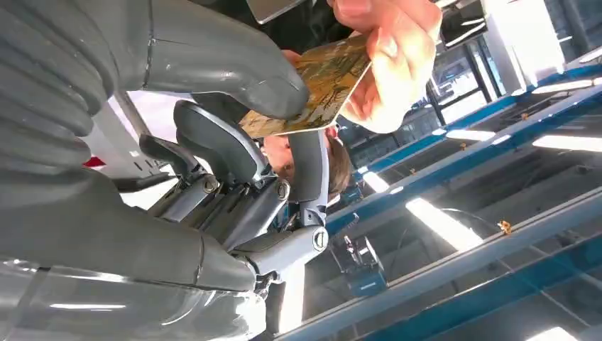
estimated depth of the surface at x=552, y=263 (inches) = 79
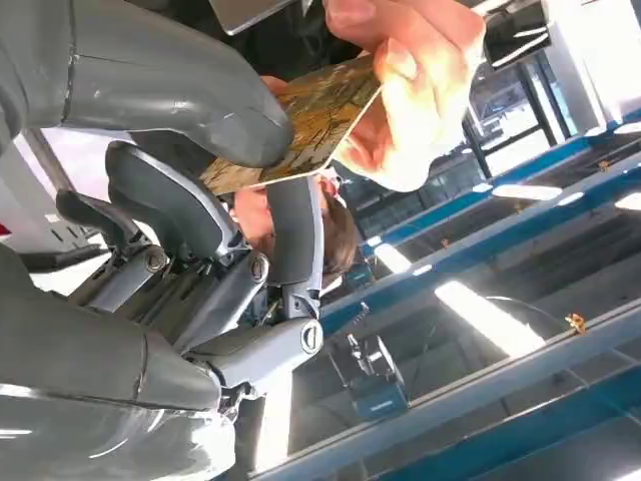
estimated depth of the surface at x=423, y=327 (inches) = 158
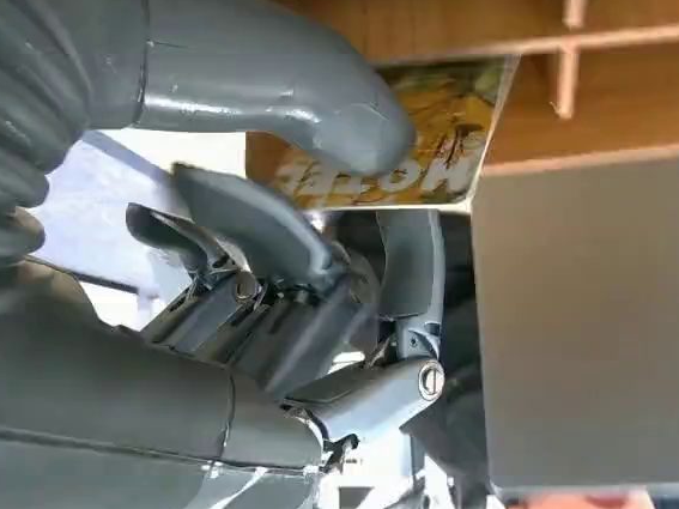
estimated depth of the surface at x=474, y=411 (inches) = 20
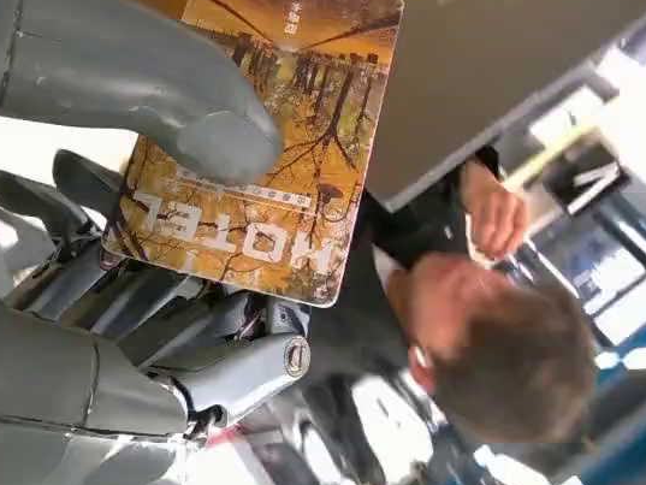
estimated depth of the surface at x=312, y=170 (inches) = 5
